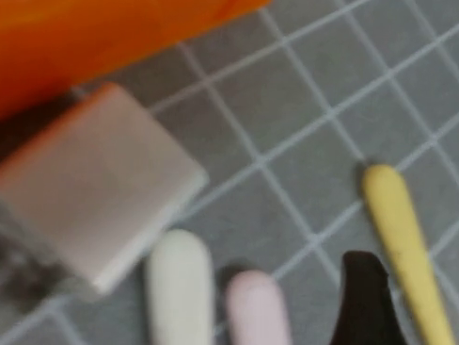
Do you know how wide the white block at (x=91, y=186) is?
Something like 2.3 in.

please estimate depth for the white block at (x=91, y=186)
Close to 6.6 in.

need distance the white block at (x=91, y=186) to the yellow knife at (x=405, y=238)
That's roughly 6.6 in.

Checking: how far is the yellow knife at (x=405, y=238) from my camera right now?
The depth is 11.0 in.

